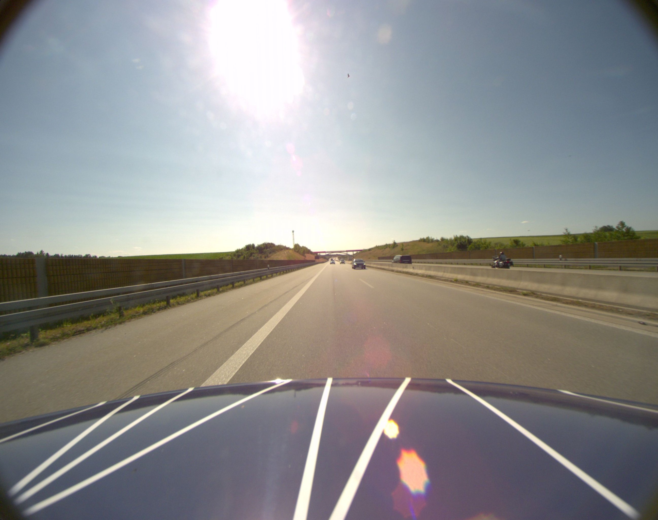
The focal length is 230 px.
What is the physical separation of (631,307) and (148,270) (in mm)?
15986

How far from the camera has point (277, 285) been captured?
16.2m

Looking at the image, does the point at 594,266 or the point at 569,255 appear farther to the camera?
the point at 569,255

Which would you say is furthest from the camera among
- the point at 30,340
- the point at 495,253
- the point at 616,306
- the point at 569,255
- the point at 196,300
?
the point at 495,253

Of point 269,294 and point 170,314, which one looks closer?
point 170,314

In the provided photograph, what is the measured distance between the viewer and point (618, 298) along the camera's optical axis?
6156 millimetres

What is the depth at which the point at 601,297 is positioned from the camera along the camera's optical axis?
21.4ft

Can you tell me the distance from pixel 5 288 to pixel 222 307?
507cm

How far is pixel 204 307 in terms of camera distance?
8.82m

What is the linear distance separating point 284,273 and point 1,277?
975 inches

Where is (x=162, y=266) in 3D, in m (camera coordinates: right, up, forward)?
(-7.87, -0.21, 10.86)

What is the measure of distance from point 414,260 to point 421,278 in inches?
549

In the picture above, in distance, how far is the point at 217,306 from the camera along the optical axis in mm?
8933

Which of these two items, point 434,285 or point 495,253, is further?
point 495,253

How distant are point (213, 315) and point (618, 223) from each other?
35264 millimetres

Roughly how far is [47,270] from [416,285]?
1491 cm

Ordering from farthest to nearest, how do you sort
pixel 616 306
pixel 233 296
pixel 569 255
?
pixel 569 255
pixel 233 296
pixel 616 306

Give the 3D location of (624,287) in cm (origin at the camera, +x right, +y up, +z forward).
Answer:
(770, -64, 605)

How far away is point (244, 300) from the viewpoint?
10.2 metres

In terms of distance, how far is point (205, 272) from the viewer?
1445 cm

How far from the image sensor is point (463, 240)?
75.8 m

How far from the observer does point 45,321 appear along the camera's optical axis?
16.1 ft

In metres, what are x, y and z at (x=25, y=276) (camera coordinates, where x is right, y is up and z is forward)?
(-7.92, -0.37, 6.00)
